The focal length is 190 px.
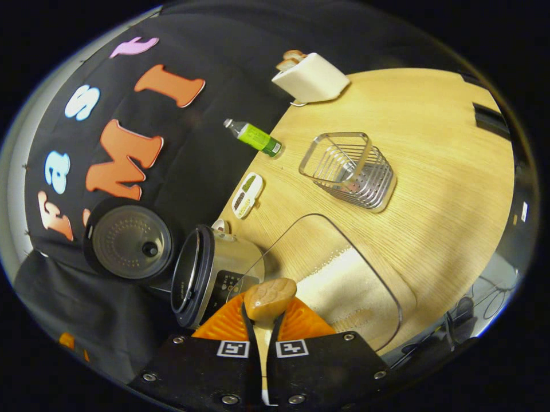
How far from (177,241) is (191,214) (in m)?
0.443

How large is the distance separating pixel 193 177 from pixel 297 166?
49.2 cm

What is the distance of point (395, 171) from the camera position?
9.90 inches

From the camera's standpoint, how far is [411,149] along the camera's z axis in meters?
0.235

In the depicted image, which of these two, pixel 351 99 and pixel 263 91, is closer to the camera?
pixel 351 99

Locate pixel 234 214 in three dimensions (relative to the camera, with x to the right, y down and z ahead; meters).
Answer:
(-0.157, 0.037, 0.703)

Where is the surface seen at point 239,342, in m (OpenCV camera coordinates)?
(-0.015, 0.074, 0.064)

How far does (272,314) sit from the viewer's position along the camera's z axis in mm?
98

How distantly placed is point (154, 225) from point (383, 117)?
60.4 centimetres

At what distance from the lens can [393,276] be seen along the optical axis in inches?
7.31

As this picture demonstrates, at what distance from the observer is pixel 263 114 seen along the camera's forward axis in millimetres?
755

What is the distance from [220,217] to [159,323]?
807mm

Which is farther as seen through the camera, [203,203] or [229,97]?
[203,203]

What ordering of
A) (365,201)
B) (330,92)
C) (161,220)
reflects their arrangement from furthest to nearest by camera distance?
(330,92) → (161,220) → (365,201)

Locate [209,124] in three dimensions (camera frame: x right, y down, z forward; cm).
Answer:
(-27.1, -40.1, 68.2)

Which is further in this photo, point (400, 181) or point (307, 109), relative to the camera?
point (307, 109)

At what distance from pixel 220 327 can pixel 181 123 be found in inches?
31.83

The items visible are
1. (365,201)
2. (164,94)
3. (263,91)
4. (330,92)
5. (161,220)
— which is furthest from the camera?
(263,91)

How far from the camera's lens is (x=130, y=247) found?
1.069 ft

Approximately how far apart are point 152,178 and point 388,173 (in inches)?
32.77

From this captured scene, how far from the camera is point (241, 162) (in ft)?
2.681

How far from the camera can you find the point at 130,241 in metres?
0.328

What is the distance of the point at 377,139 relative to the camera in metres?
0.307
